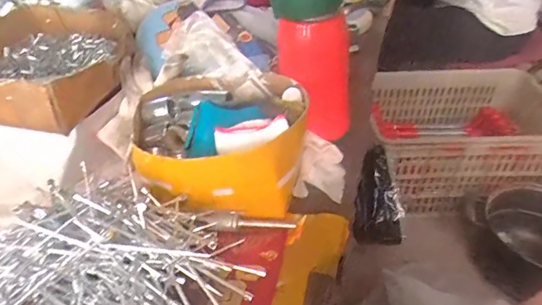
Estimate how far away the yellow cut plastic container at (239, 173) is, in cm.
43.2
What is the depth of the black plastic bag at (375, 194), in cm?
93.5
